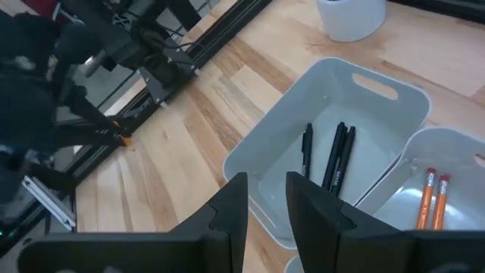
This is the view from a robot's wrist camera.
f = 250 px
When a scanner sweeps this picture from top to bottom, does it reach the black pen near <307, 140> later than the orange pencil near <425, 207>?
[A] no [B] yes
[A]
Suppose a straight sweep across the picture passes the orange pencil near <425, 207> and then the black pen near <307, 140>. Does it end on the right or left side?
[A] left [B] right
[A]
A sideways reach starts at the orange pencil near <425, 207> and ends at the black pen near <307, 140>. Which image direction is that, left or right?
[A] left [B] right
[A]
